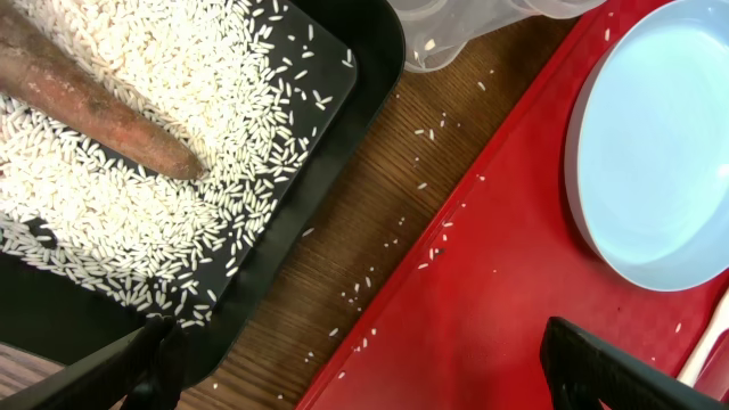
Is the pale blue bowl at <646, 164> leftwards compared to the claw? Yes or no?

no

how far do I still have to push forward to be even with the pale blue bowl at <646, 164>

6.6 inches

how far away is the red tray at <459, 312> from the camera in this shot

8.9 inches

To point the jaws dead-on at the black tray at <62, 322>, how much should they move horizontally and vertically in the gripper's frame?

5.0 inches left, 1.5 inches down

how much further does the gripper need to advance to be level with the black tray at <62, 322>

1.8 inches

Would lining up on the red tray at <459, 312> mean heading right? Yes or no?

yes

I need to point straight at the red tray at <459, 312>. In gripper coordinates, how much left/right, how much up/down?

2.3 inches right, 3.4 inches down

